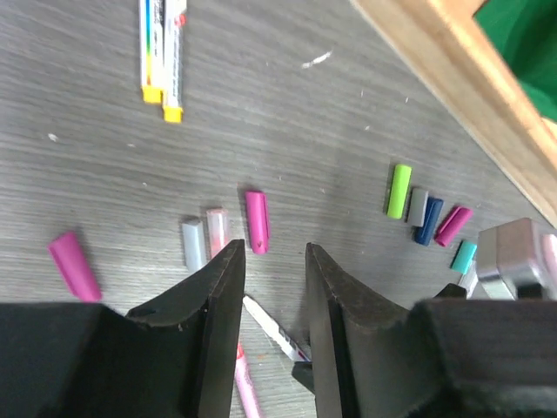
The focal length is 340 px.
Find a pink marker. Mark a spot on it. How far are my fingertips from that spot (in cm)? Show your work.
Where the fingertips would meet: pixel (273, 249), depth ≈ 14.9 cm
Pink marker: pixel (461, 213), depth ≈ 30.0 cm
Forward = object depth − fingertip depth = 30.0 − 14.9 = 15.1 cm
Right of the fingertips ≈ 16.4 cm
Down from the fingertips ≈ -1.4 cm
Straight-line distance = √(forward² + right² + down²) = √(15.1² + 16.4² + (-1.4)²) = 22.3 cm
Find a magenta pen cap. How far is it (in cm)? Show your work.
Pixel: (66, 252)
Opposite edges: (62, 276), (87, 264)
Span in the image = √((87 − 62)² + (276 − 264)²) = 28 px
Real span ≈ 1.4 cm
Distance = focal length × real span ÷ span in the image = 340 × 1.4 ÷ 28 = 17.0 cm
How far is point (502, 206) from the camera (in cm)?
33.8
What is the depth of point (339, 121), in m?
0.237
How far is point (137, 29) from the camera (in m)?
0.174
